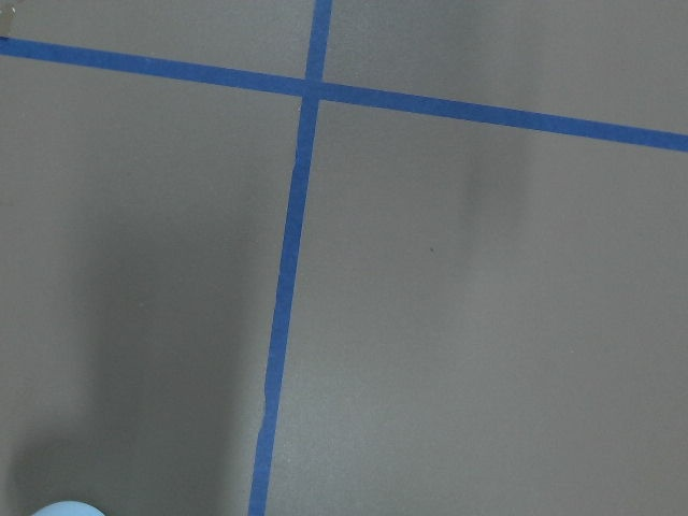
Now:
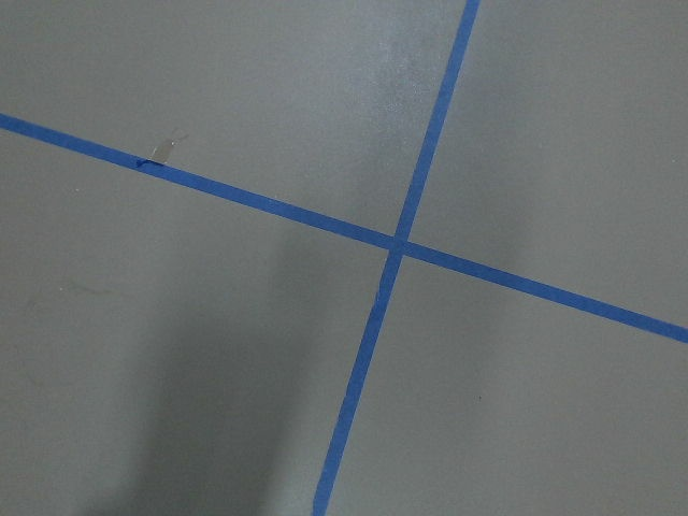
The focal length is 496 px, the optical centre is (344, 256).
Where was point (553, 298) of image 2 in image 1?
[503, 121]
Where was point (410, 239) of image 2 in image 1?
[324, 79]
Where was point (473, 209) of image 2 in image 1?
[396, 28]
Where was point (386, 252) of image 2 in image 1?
[298, 99]
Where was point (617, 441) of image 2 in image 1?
[592, 270]
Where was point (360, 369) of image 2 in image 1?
[291, 240]
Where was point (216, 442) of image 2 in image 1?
[145, 346]
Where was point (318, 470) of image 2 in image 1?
[264, 356]
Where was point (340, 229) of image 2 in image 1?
[238, 81]
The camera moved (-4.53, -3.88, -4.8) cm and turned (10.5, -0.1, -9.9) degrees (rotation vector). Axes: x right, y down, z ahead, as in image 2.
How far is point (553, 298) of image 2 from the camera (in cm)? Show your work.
Match in image 1: (503, 121)
Lens distortion: small
Without the rotation = (503, 121) rotated by (-10.5, 0.1, 9.9) degrees = (512, 243)
Parallax in y = 243 − 298 = -55 px
Pixels from centre = 243 − 256 = -13 px
Depth = (focal length × move down − pixels from centre × move ahead) / parallax = (496 × (-3.88) − (-13) × (-4.8)) / (-55) = (-1924.48 − 62.4) / (-55) = -1986.88 / (-55) = 36.1 cm
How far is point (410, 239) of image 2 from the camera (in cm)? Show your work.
Match in image 1: (324, 79)
Lens distortion: small
Without the rotation = (324, 79) rotated by (-10.5, 0.1, 9.9) degrees = (347, 175)
Parallax in y = 175 − 239 = -64 px
Pixels from centre = 175 − 256 = -81 px
Depth = (focal length × move down − pixels from centre × move ahead) / parallax = (496 × (-3.88) − (-81) × (-4.8)) / (-64) = (-1924.48 − 388.8) / (-64) = -2313.28 / (-64) = 36.1 cm
